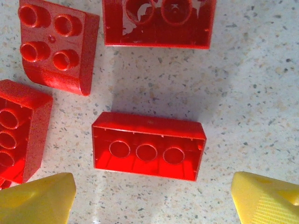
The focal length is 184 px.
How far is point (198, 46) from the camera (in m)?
0.08
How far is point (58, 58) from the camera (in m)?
0.09
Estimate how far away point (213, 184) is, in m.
0.14
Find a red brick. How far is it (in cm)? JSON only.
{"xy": [148, 145], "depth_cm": 11.2}
